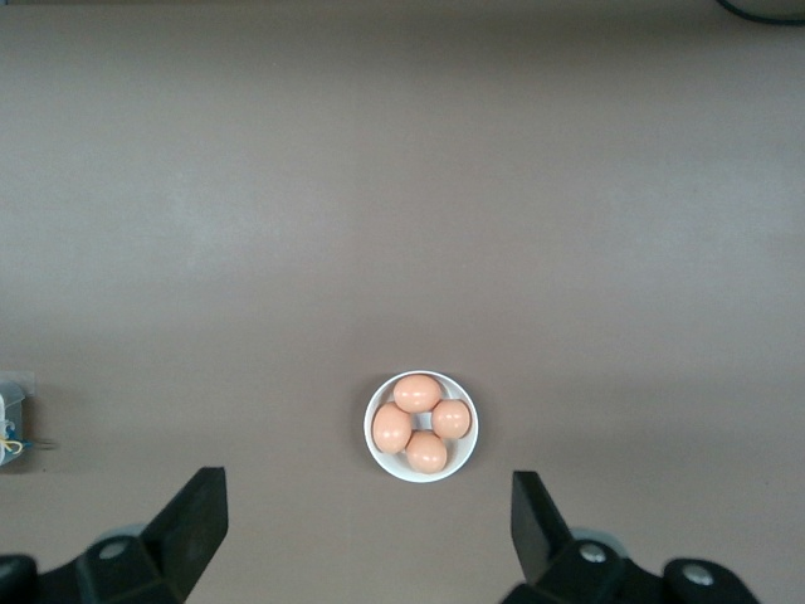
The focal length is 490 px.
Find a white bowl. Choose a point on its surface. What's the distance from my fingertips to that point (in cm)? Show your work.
Where the fingertips would meet: pixel (373, 481), depth ~ 16.4 cm
White bowl: pixel (459, 449), depth ~ 51.7 cm
Ahead = object depth - fingertip depth = 51.7 - 16.4 = 35.3 cm
Right of the fingertips ~ 6.8 cm
Down from the fingertips ~ 9.5 cm
Straight-line distance = sqrt(ahead**2 + right**2 + down**2) = sqrt(35.3**2 + 6.8**2 + 9.5**2) = 37.2 cm
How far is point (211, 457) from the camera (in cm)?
56.8
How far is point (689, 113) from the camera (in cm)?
52.8
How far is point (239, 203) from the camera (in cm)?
55.0
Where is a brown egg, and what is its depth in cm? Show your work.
Position in the image: (425, 452)
Edges: (406, 453), (447, 453)
Size in the image = 447 - 406 = 41 px
Real size ~ 4.2 cm
Depth = focal length * real size / size in the image = 490 * 4.2 / 41 = 50.2 cm
